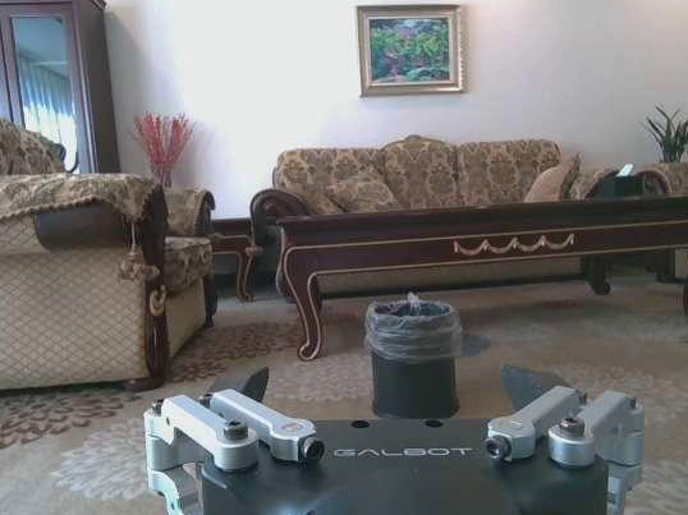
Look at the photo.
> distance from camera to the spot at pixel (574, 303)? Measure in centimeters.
239.2cm.
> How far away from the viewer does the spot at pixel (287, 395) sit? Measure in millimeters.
1467mm.
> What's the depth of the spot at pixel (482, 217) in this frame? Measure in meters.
1.756m.
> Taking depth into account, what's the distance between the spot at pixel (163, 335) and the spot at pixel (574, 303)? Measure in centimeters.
186.2cm.
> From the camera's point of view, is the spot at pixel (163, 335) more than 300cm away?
No.
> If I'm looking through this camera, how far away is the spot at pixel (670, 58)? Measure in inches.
151.2in.
